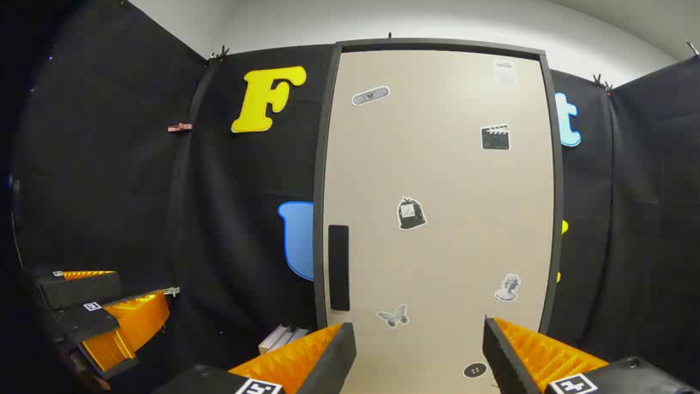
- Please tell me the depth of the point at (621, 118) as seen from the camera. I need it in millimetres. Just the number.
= 706
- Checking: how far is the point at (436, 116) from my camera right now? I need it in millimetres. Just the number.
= 384
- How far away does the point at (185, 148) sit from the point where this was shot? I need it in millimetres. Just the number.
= 928
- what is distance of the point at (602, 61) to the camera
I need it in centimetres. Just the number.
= 84
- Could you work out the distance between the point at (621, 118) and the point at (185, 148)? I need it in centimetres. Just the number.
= 184
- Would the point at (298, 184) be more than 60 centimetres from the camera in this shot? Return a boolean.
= true
